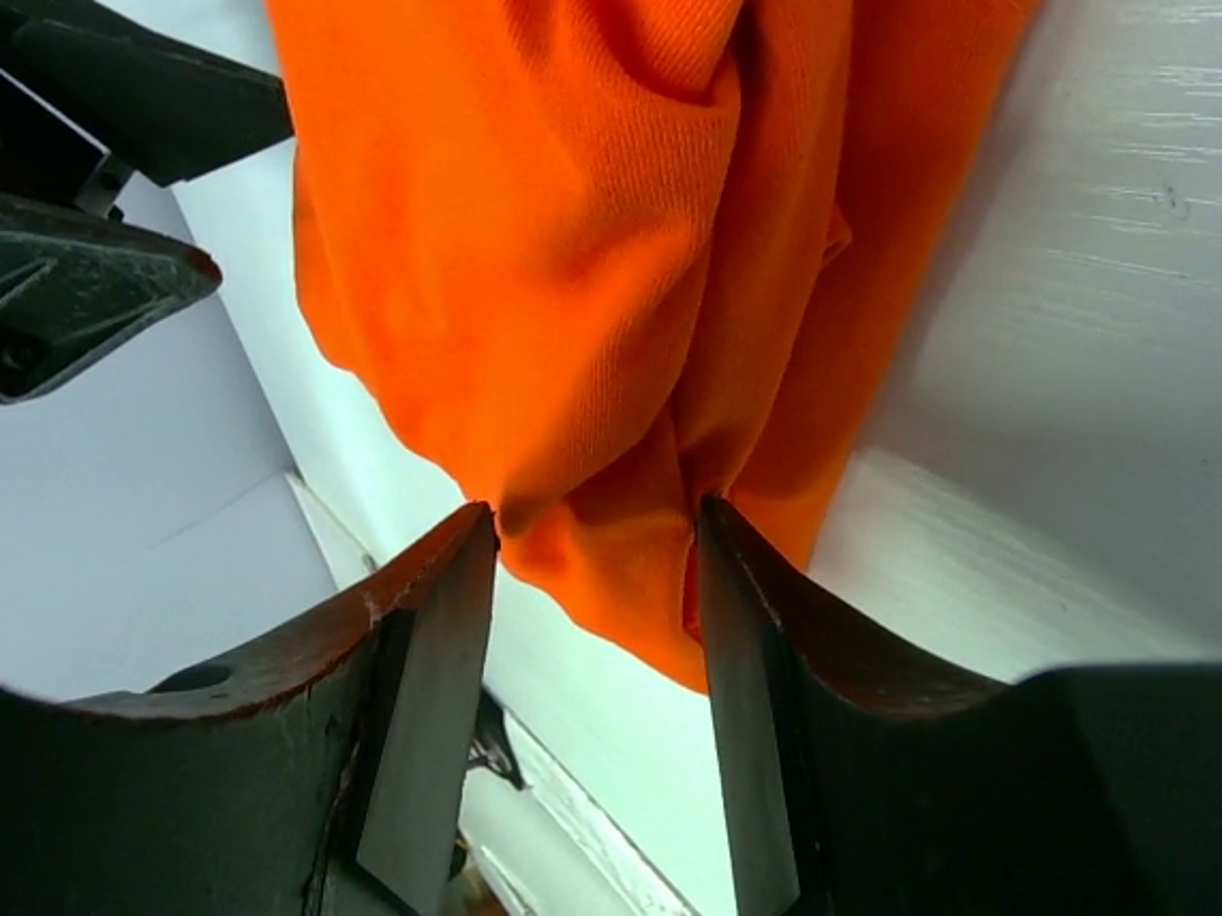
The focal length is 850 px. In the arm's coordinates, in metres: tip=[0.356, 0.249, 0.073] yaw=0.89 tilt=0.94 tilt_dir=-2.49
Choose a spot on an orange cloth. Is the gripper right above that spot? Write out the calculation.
Orange cloth: at (636, 144)
Spot straight below the gripper: (595, 518)
Gap right in the image: about 0.019 m
Gap up in the image: about 0.075 m
Image right, in the arm's axes = (cos(yaw), sin(yaw)) = (cos(0.89), sin(0.89)) = (0.629, 0.777)
Image up, in the arm's axes = (-sin(yaw), cos(yaw)) = (-0.777, 0.629)
Move = gap right * image right + gap up * image up = 0.019 * (0.629, 0.777) + 0.075 * (-0.777, 0.629) = (-0.046, 0.062) m
Goal = tip + move = (0.356, 0.249) + (-0.046, 0.062) = (0.310, 0.311) m
Distance to move = sqrt((-0.046)^2 + 0.062^2) = 0.077 m
Lined up (within 0.02 m)? 0.077 >= 0.02, so no
